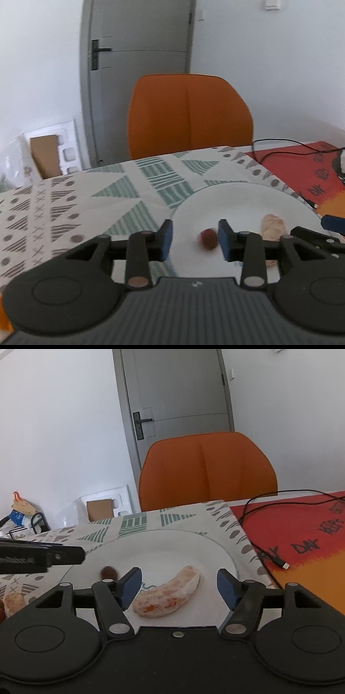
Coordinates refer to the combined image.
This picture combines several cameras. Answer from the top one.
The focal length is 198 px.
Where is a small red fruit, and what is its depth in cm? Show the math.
Position in the image: (208, 238)
Edge pixels: (207, 228), (210, 251)
Apparent size = √((210 - 207)² + (251 - 228)²) = 23 px
Actual size ≈ 2.6 cm
Distance from the camera = focal length · actual size / apparent size = 198 · 2.6 / 23 = 22.4 cm
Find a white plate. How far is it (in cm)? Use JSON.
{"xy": [232, 196], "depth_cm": 28.3}
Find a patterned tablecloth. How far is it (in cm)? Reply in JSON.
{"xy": [65, 201], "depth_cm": 27.1}
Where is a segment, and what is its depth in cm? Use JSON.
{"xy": [273, 225], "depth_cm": 24.8}
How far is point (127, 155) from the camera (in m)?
1.626
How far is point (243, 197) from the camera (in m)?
0.285
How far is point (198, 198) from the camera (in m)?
0.261
